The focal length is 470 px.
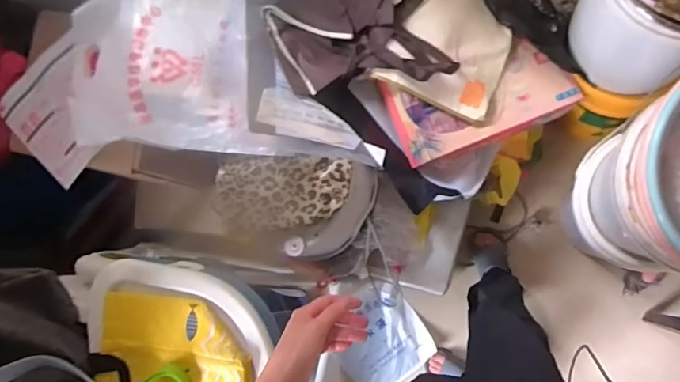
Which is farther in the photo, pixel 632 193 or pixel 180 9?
pixel 180 9

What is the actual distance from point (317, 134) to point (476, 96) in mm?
337

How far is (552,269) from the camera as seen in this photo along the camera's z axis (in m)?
1.328

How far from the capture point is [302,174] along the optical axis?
93.8 centimetres

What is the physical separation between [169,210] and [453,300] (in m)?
0.849

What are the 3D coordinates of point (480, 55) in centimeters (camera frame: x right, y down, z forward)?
(30.2, -28.3, 98.8)

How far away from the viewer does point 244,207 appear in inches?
39.49

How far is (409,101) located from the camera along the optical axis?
0.971m

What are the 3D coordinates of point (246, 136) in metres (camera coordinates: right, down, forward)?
(-0.164, -0.096, 0.894)

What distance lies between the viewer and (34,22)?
3.789ft

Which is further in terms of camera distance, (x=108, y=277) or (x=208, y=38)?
(x=208, y=38)

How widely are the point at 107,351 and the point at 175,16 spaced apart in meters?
0.651

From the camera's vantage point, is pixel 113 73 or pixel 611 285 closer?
pixel 113 73

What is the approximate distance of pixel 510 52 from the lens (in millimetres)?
1015

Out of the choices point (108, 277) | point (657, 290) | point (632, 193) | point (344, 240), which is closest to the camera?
point (632, 193)

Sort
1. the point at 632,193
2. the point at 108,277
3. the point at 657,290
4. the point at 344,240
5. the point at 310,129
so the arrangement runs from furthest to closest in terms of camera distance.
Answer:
the point at 657,290 > the point at 344,240 > the point at 310,129 > the point at 108,277 > the point at 632,193

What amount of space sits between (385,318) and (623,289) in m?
0.700

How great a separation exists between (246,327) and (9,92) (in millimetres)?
820

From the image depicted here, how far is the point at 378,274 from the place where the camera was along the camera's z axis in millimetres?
1140

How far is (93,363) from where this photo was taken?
0.759 meters

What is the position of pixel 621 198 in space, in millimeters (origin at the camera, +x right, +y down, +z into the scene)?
(440, 11, 687)

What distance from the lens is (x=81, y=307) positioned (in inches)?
31.64

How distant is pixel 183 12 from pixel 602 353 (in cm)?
137.9
